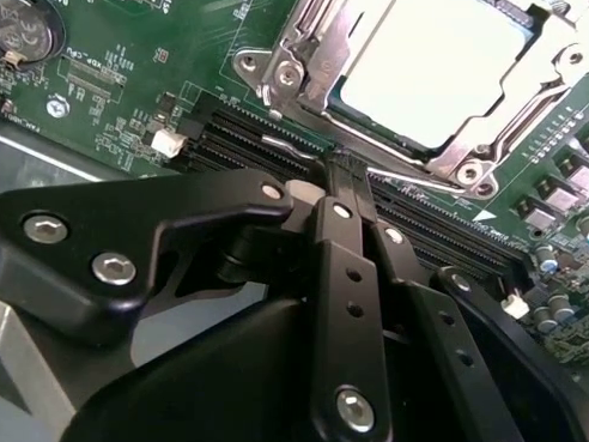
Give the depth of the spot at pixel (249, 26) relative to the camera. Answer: approximately 140 millimeters
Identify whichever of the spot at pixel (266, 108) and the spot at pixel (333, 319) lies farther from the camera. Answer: the spot at pixel (266, 108)
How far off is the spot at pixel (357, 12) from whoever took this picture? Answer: approximately 128 millimeters
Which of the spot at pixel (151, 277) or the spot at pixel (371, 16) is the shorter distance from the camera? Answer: the spot at pixel (151, 277)
